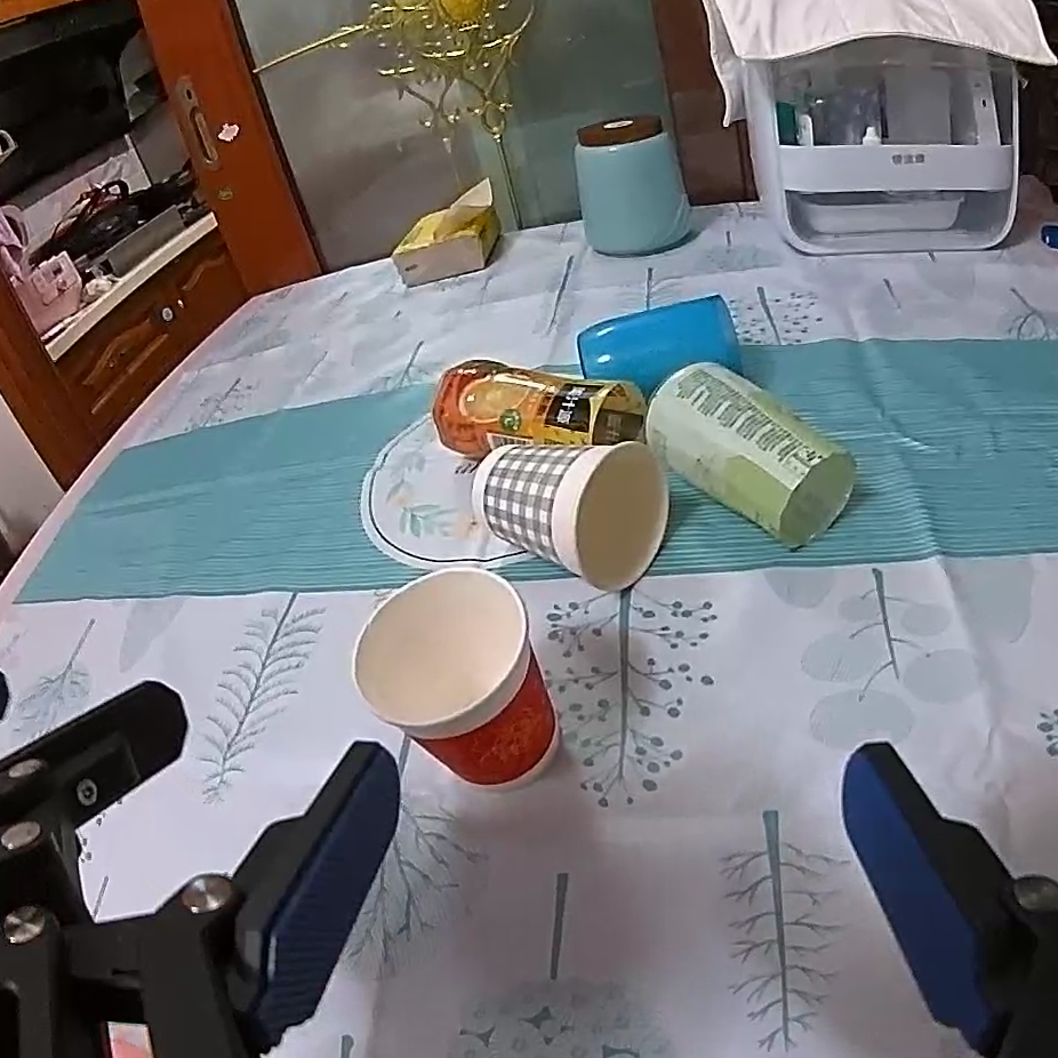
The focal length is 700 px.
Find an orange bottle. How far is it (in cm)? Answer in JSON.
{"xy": [488, 402], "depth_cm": 40.3}
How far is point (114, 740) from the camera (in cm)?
11.0
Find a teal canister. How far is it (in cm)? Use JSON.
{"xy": [633, 201], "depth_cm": 62.3}
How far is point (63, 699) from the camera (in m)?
0.368
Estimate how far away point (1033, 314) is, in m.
0.480
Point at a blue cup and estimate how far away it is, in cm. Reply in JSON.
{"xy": [640, 345], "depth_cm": 42.6}
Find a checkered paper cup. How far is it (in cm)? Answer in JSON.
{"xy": [590, 511], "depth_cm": 31.7}
